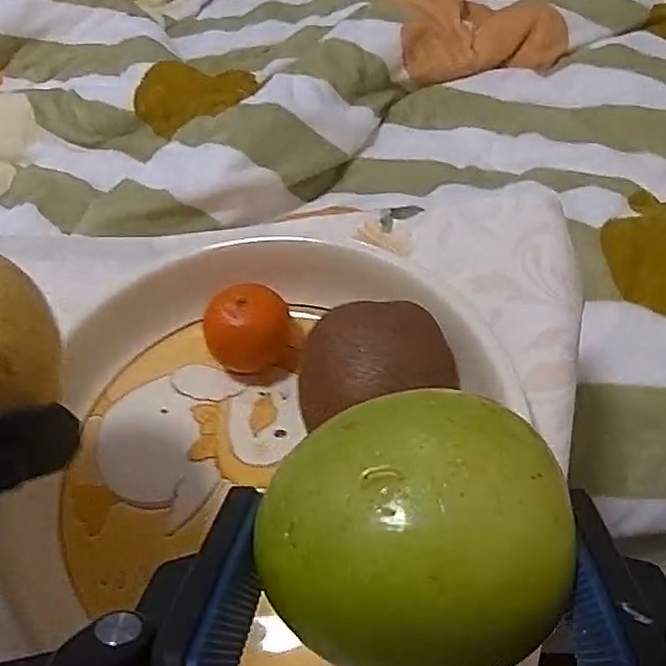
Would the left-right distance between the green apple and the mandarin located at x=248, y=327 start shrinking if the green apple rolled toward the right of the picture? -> no
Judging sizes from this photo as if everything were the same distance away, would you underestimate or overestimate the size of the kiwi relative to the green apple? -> underestimate
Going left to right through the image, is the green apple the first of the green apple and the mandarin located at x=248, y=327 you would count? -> no
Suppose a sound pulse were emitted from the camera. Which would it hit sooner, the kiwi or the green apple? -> the green apple
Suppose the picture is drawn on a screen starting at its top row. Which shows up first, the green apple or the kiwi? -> the kiwi
